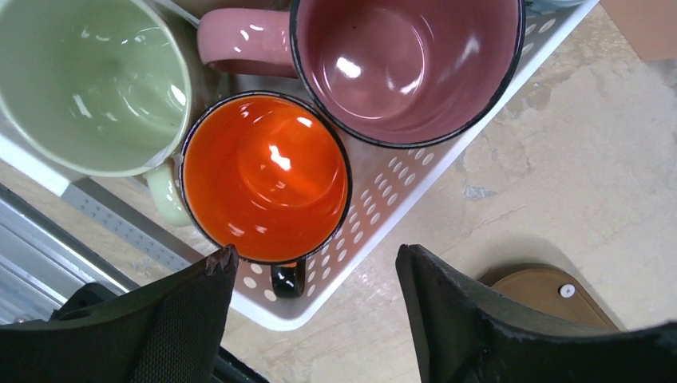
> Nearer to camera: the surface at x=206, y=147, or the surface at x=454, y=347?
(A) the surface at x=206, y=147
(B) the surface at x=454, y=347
B
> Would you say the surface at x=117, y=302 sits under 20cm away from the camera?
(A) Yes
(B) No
A
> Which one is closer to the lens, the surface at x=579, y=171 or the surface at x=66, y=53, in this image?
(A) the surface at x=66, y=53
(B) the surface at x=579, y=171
A
